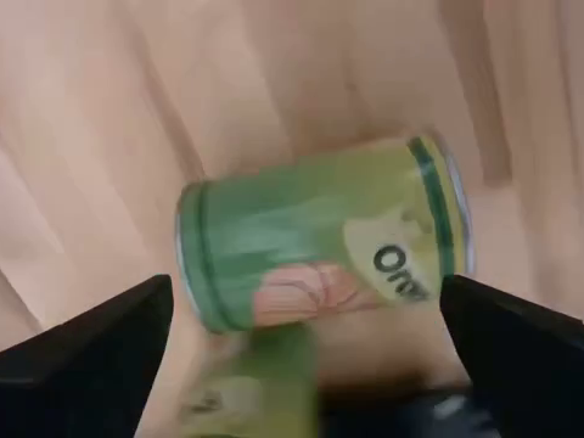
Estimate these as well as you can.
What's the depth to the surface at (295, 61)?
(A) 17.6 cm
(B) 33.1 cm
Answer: A
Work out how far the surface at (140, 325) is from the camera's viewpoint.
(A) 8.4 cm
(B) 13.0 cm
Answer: A
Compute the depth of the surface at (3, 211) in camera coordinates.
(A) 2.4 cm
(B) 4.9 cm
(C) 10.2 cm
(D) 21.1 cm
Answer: D
